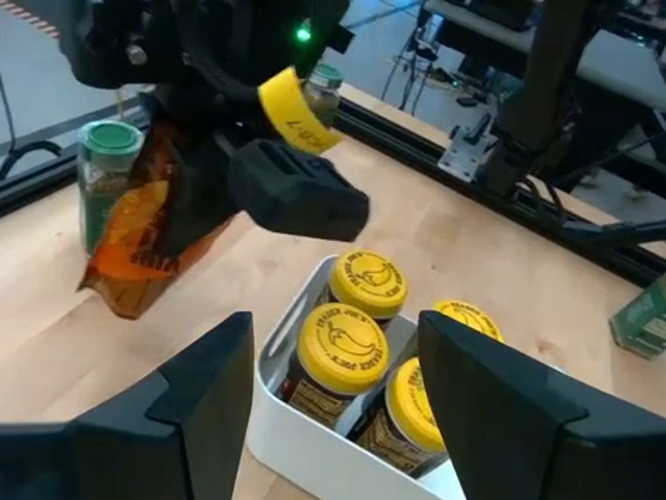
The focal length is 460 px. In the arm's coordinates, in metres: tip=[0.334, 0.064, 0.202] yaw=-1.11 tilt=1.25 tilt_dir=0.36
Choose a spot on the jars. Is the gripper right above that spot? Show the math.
Jars: at (349, 345)
Going straight down, the gripper lands: below the picture
Error right in the picture ≈ 0.049 m
Error up in the picture ≈ 0.080 m
Picture right, in the arm's axes = (cos(yaw), sin(yaw)) = (cos(-1.11), sin(-1.11)) = (0.445, -0.896)
Picture up, in the arm's axes = (-sin(yaw), cos(yaw)) = (0.896, 0.445)
Move = error right * picture right + error up * picture up = 0.049 * (0.445, -0.896) + 0.080 * (0.896, 0.445) = (0.093, -0.008) m
Target = tip + move = (0.334, 0.064) + (0.093, -0.008) = (0.427, 0.056) m
Distance to move = sqrt(0.093^2 + (-0.008)^2) = 0.093 m
Lined up (within 0.02 m)? 0.093 >= 0.02, so no
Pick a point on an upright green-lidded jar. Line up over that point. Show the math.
Upright green-lidded jar: at (106, 183)
Going straight down, the gripper lands: below the picture
Error right in the picture ≈ -0.110 m
Error up in the picture ≈ 0.208 m
Picture right, in the arm's axes = (cos(yaw), sin(yaw)) = (cos(-1.11), sin(-1.11)) = (0.445, -0.896)
Picture up, in the arm's axes = (-sin(yaw), cos(yaw)) = (0.896, 0.445)
Move = error right * picture right + error up * picture up = -0.110 * (0.445, -0.896) + 0.208 * (0.896, 0.445) = (0.137, 0.191) m
Target = tip + move = (0.334, 0.064) + (0.137, 0.191) = (0.471, 0.255) m
Distance to move = sqrt(0.137^2 + 0.191^2) = 0.235 m
Lined up before moving (within 0.02 m)? 0.235 >= 0.02, so no
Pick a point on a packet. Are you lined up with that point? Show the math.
Packet: at (140, 231)
Going straight down, the gripper lands: below the picture
Error right in the picture ≈ -0.067 m
Error up in the picture ≈ 0.116 m
Picture right, in the arm's axes = (cos(yaw), sin(yaw)) = (cos(-1.11), sin(-1.11)) = (0.445, -0.896)
Picture up, in the arm's axes = (-sin(yaw), cos(yaw)) = (0.896, 0.445)
Move = error right * picture right + error up * picture up = -0.067 * (0.445, -0.896) + 0.116 * (0.896, 0.445) = (0.074, 0.112) m
Target = tip + move = (0.334, 0.064) + (0.074, 0.112) = (0.408, 0.176) m
Distance to move = sqrt(0.074^2 + 0.112^2) = 0.134 m
Lined up (within 0.02 m)? 0.134 >= 0.02, so no
